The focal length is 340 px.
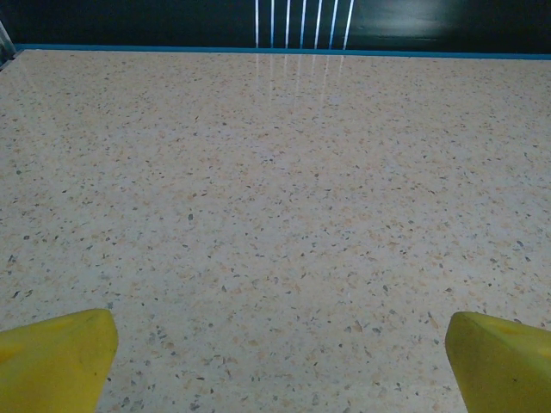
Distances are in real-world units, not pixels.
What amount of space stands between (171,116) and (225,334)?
20.2cm

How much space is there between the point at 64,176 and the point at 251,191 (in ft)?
0.448

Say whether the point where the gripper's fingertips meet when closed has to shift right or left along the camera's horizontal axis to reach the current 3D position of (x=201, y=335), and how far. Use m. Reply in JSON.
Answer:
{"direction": "left", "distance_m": 0.038}

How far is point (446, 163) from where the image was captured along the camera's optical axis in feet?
0.859

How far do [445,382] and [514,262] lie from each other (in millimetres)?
93

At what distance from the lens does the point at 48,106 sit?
0.301 meters

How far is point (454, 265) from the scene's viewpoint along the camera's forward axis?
19.8 cm

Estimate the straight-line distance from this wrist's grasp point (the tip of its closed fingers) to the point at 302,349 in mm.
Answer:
80

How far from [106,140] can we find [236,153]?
107 millimetres

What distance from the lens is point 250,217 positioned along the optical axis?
0.718ft

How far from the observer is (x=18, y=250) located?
0.645ft

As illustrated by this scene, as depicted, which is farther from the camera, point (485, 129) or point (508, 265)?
point (485, 129)

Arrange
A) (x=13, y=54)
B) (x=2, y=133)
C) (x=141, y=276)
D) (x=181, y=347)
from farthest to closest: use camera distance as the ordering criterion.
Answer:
(x=13, y=54)
(x=2, y=133)
(x=141, y=276)
(x=181, y=347)

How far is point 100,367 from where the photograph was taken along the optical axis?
0.285 ft

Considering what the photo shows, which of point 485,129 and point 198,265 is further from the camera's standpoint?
point 485,129

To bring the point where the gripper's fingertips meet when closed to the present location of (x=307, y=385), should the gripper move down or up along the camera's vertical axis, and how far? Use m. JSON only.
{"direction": "down", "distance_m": 0.048}

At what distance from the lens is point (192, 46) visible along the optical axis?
16.63 inches

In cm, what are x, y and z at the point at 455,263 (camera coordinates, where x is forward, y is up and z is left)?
(19.9, -3.5, -10.7)

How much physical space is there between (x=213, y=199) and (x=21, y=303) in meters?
0.121

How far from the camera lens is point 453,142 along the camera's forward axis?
0.919 ft

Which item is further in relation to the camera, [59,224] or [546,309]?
[59,224]

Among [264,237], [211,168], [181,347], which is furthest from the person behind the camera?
[211,168]

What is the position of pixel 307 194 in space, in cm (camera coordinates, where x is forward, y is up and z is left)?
(23.4, 0.8, -2.3)

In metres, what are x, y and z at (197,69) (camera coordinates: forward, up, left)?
(0.355, 0.145, 0.083)

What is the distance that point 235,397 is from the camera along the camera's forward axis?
5.86 inches

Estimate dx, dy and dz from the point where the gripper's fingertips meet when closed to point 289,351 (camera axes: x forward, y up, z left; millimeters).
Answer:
(70, -37, -6)

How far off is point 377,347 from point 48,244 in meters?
0.196
